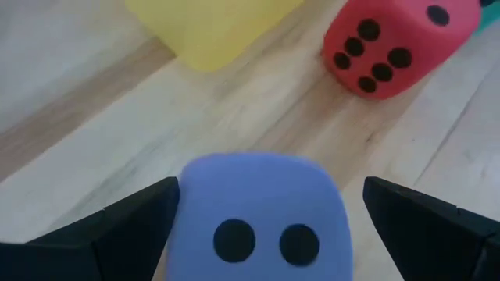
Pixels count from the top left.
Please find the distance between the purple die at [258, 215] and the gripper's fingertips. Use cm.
1.7cm
